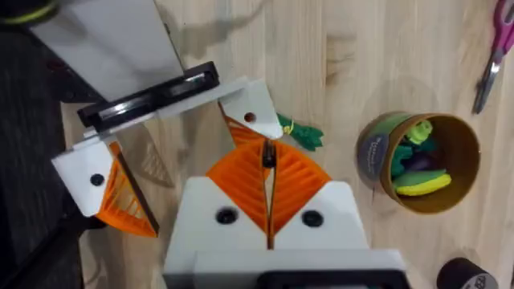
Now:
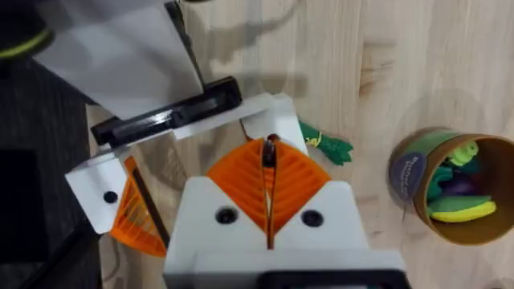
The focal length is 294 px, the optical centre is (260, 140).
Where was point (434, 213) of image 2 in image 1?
[398, 188]
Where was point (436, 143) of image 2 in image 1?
[395, 124]
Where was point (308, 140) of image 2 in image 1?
[282, 128]
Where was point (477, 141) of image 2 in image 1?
[431, 121]
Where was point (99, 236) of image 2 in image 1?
[82, 230]
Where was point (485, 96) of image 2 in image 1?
[436, 82]
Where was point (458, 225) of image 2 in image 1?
[421, 197]
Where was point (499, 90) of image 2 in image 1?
[447, 76]
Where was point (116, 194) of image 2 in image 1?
[102, 177]
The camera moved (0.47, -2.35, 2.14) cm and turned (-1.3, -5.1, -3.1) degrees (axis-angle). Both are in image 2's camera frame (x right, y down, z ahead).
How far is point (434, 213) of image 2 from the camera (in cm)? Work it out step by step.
Match in image 1: (398, 188)
Lens distortion: small
Corrected for the turn = (398, 188) rotated by (1.3, 5.1, 3.1) degrees = (428, 192)
Disparity in y = 192 - 213 = -21 px
Pixels from centre = 192 - 140 = 52 px
Depth = (focal length * move down - pixels from centre * move ahead) / disparity = (294 * (-2.35) - 52 * 2.14) / (-21) = (-690.9 - 111.28) / (-21) = -802.18 / (-21) = 38.2 cm
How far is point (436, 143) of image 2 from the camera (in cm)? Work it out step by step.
Match in image 1: (395, 124)
Lens distortion: small
Corrected for the turn = (395, 124) rotated by (1.3, 5.1, 3.1) degrees = (429, 125)
Disparity in y = 125 - 143 = -18 px
Pixels from centre = 125 - 140 = -15 px
Depth = (focal length * move down - pixels from centre * move ahead) / disparity = (294 * (-2.35) - (-15) * 2.14) / (-18) = (-690.9 - (-32.1)) / (-18) = -658.8 / (-18) = 36.6 cm
